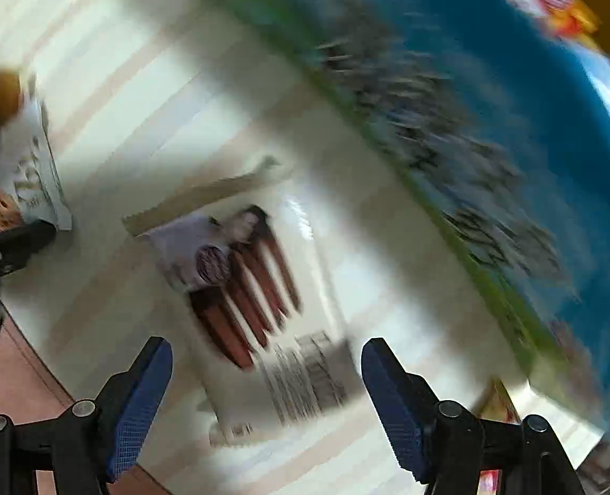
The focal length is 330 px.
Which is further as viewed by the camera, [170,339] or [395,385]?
[170,339]

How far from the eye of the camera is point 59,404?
12.5cm

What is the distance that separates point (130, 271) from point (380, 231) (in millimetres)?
107

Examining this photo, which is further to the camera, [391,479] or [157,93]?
[391,479]

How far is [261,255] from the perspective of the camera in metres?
0.123

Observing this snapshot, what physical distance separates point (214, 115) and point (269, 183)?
3.8cm

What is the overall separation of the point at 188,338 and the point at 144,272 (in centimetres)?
3.4

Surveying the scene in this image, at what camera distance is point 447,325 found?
14.0 cm

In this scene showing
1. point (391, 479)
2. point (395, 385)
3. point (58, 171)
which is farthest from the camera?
point (391, 479)

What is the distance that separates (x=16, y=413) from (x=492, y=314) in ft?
0.918

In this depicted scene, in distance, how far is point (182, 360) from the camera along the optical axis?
0.426 feet

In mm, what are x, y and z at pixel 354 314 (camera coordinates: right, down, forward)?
(21, 28, 135)

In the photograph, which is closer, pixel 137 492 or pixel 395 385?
pixel 395 385

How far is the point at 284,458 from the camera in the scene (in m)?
0.137

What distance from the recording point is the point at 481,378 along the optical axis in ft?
0.474

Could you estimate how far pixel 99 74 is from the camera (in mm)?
118

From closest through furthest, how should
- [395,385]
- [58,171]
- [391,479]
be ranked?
[395,385] < [58,171] < [391,479]

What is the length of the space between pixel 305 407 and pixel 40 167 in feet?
0.552

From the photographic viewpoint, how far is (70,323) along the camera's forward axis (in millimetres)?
124

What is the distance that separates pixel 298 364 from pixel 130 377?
0.070 metres

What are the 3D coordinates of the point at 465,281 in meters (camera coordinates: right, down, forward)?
(0.075, 0.015, 0.139)

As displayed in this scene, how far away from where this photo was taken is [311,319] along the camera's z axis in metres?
0.129

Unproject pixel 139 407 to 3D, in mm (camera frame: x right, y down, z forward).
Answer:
(-45, 45, 75)
